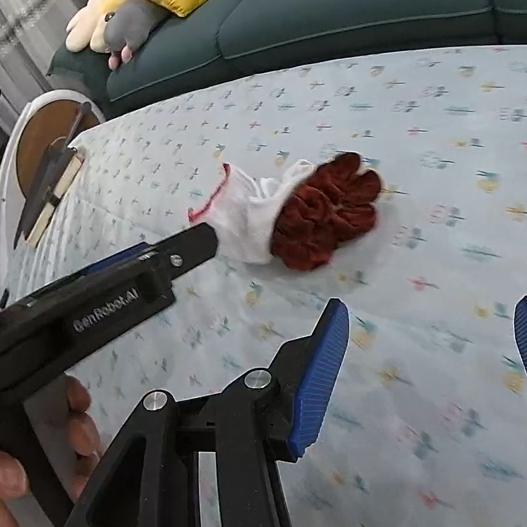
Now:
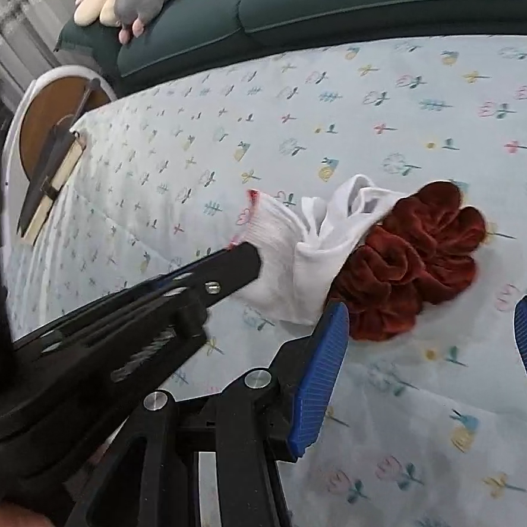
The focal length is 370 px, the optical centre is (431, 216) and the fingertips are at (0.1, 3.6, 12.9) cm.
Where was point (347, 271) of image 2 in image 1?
[279, 212]
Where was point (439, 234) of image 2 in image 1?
[345, 187]
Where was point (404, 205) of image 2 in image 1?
[321, 168]
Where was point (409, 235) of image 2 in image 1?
[324, 188]
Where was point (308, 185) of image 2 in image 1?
[267, 170]
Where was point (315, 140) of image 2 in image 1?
[274, 139]
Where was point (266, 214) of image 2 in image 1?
[234, 179]
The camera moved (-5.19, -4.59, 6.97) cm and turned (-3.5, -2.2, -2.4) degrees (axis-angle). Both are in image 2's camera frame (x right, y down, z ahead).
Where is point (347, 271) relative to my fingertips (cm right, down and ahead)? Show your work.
In image 1: (279, 212)
Lens distortion: small
Without the rotation = (279, 212) rotated by (3.5, 2.2, 2.4) degrees = (296, 184)
Disparity in y = 184 − 271 = -87 px
Pixels from centre = 184 − 216 = -32 px
Depth = (focal length × move down − pixels from centre × move ahead) / disparity = (370 × (-4.59) − (-32) × 6.97) / (-87) = (-1698.3 − (-223.04)) / (-87) = -1475.26 / (-87) = 17.0 cm
Right of the camera ≈ -4.0 cm
Down from the camera ≈ 2.6 cm
Offset = (right, down, depth) − fingertips = (-4.0, 2.6, 17.0) − (0.1, 3.6, 12.9) = (-4.1, -1.0, 4.1) cm
Is that point where the fingertips would close? no
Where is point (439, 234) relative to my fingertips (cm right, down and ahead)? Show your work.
In image 1: (345, 187)
Lens distortion: small
Without the rotation = (345, 187) rotated by (3.5, 2.2, 2.4) degrees = (361, 161)
Disparity in x = 361 − 439 = -78 px
Pixels from centre = 361 − 431 = -70 px
Depth = (focal length × move right − pixels from centre × move ahead) / disparity = (370 × (-5.19) − (-70) × 6.97) / (-78) = (-1920.3 − (-487.9)) / (-78) = -1432.4 / (-78) = 18.4 cm
Right of the camera = (x − centre x) × depth / focal length = (439 − 431) × 18.4 / 370 = 0.4 cm
Down from the camera = (y − centre y) × depth / focal length = (234 − 216) × 18.4 / 370 = 0.9 cm
Offset = (right, down, depth) − fingertips = (0.4, 0.9, 18.4) − (0.1, 3.6, 12.9) = (0.3, -2.7, 5.5) cm
Is that point where the fingertips would close? no
